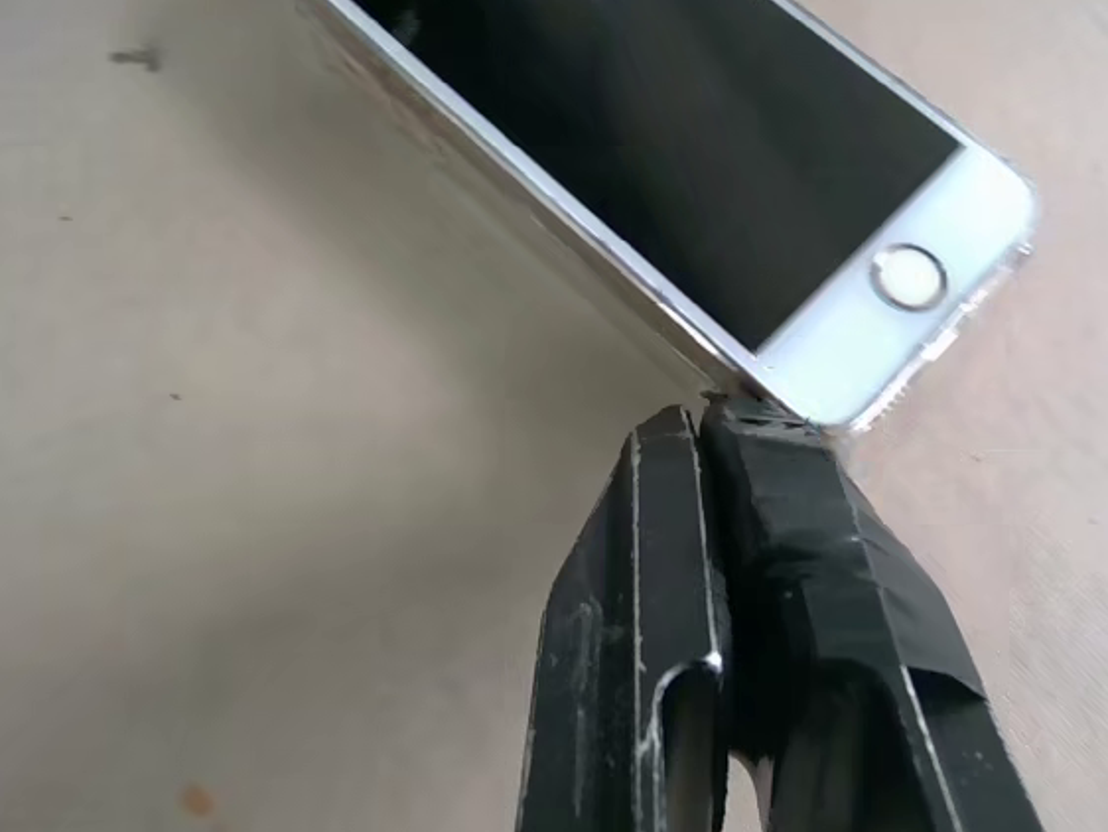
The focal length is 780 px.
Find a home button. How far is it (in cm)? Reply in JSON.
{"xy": [909, 278], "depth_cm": 10.5}
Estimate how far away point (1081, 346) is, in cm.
12.5
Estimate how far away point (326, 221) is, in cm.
12.3
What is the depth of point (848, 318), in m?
0.102
